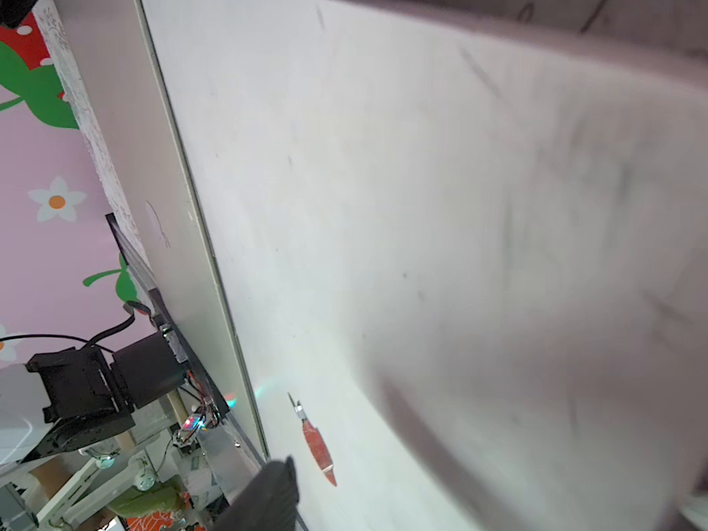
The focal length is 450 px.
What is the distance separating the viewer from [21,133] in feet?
2.21

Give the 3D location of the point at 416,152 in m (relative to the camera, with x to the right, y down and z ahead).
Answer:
(0.010, -0.016, 0.066)

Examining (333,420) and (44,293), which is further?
(44,293)

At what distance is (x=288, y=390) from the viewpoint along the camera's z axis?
0.723 feet

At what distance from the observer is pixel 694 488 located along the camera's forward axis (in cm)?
7.2

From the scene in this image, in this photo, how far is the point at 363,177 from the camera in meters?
0.08

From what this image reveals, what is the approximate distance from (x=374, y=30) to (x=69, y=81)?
594 millimetres

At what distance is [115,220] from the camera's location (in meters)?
0.76

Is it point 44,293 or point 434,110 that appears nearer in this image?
point 434,110

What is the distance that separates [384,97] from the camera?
0.07 meters

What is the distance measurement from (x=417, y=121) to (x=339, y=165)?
2.4 cm

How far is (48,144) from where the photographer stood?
69.2cm

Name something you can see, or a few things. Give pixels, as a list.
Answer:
- pale silver laptop [456, 258]

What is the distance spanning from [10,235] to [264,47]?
2.494 feet

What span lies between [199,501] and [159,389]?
0.59 meters

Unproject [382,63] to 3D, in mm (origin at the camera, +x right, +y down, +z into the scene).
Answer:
(5, -29, 67)

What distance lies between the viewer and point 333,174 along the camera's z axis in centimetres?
8.8

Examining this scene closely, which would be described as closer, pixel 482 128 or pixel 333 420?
pixel 482 128
